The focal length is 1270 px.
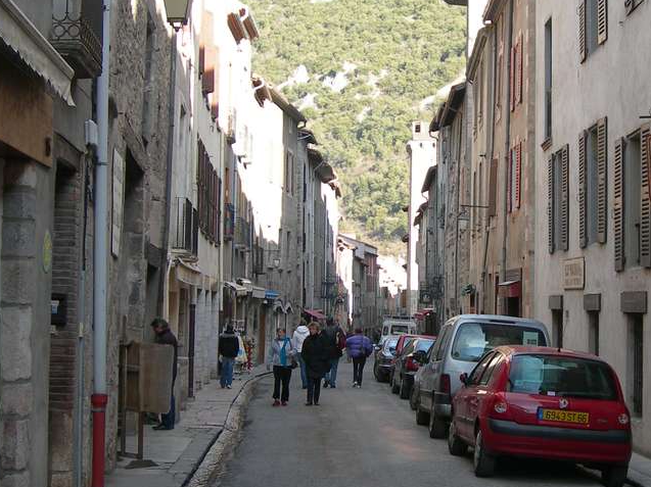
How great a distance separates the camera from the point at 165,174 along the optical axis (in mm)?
21134

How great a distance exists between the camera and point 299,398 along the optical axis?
29898 millimetres

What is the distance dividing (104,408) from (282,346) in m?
15.4

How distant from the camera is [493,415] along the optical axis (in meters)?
13.8

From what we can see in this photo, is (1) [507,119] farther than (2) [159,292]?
Yes

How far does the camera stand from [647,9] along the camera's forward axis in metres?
17.2

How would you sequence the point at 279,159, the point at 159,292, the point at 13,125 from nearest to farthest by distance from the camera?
1. the point at 13,125
2. the point at 159,292
3. the point at 279,159

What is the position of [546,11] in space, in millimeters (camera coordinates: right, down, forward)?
(4573, -4820, 26033)

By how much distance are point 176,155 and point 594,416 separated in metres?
12.1

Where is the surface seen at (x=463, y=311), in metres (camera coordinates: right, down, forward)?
(4.76, 2.37, 43.68)

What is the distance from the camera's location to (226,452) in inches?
676

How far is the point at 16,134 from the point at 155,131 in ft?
37.0

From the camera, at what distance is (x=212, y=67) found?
1198 inches

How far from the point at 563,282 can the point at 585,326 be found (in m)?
1.82

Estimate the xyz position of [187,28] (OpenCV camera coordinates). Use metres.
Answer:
(-2.64, -4.15, 24.68)

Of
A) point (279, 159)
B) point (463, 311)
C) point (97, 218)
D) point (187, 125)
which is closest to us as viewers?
point (97, 218)

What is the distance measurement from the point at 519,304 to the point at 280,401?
21.6 ft

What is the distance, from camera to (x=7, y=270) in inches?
348

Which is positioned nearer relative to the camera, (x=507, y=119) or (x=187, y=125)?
(x=187, y=125)

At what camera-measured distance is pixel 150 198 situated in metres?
18.8

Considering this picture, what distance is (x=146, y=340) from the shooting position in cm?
1997

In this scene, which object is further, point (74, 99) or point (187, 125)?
point (187, 125)

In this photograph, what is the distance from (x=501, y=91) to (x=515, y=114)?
299 cm
